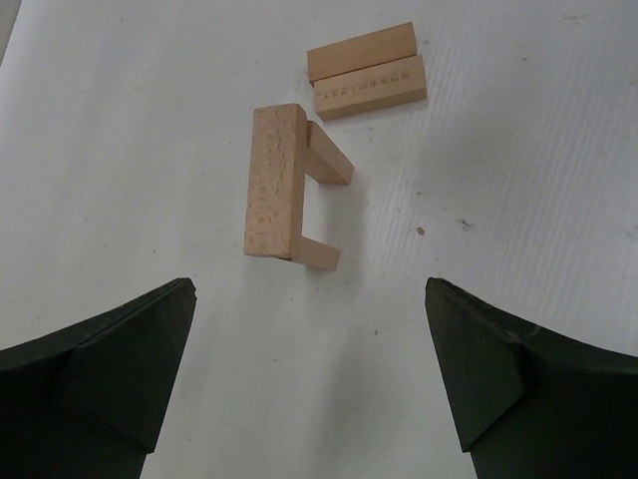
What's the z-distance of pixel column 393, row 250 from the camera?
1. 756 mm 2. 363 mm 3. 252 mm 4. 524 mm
3.
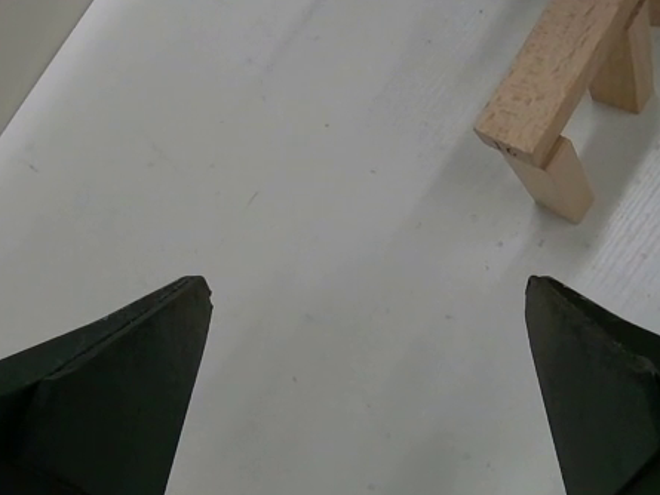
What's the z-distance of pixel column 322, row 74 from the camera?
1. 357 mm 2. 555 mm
1.
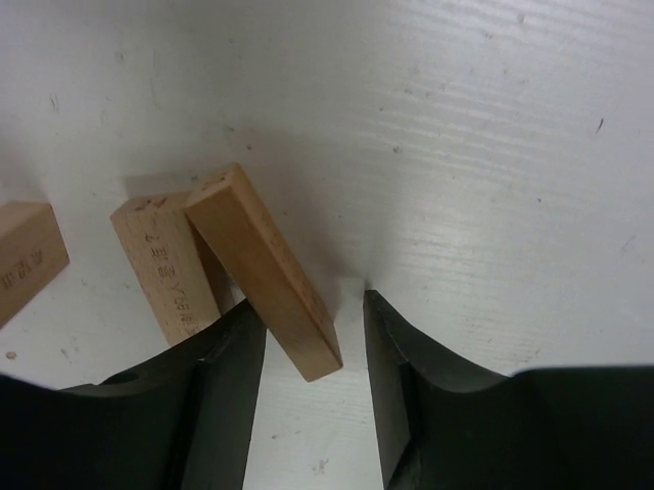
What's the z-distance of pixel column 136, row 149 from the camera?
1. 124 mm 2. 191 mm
1.
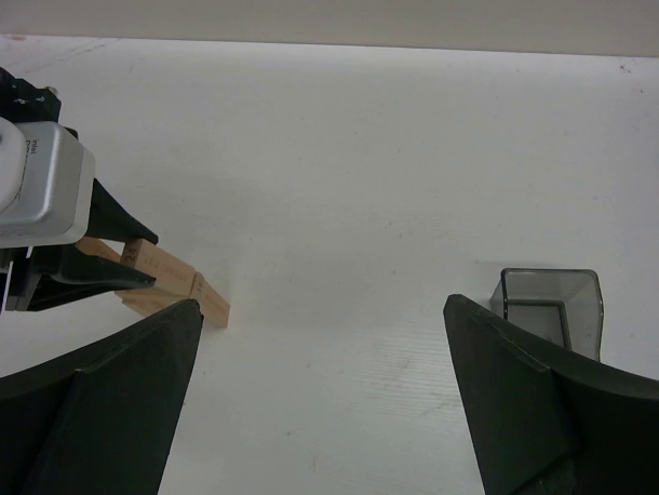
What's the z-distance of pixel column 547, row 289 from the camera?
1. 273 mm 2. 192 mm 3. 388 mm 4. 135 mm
3.
